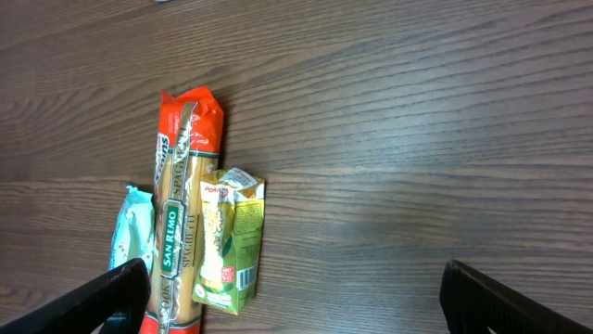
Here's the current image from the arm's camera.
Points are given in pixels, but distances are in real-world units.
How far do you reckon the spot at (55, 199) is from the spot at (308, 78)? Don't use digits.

forty centimetres

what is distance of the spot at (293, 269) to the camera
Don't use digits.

thirty-one centimetres

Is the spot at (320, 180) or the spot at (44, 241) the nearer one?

the spot at (320, 180)

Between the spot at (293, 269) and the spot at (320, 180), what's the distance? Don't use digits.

ten centimetres

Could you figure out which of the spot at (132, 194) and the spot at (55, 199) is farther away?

the spot at (55, 199)

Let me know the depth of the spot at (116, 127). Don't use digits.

thirty-nine centimetres

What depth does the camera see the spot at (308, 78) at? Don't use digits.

thirty centimetres

